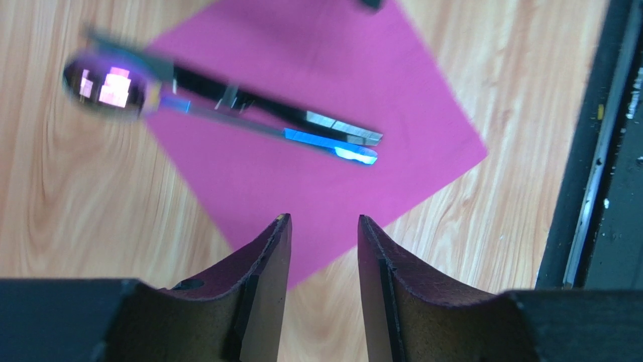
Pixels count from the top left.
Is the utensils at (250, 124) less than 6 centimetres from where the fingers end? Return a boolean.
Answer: false
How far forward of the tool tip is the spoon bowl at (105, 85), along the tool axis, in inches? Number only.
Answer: 3.7
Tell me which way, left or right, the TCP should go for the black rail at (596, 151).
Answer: right
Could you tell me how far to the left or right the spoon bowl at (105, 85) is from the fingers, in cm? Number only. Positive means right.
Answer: -13.7
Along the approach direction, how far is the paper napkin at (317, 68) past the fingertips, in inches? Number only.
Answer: 5.3
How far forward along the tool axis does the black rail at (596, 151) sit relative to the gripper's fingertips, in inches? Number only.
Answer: 4.2
